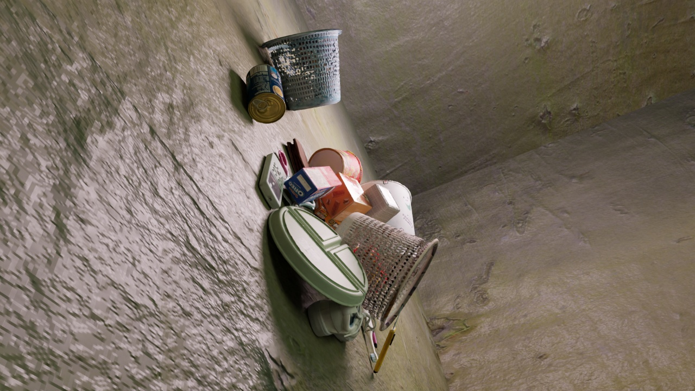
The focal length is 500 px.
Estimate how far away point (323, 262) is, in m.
0.89
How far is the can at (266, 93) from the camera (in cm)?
103.5
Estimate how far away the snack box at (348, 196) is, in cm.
126.1
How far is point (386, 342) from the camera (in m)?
1.12
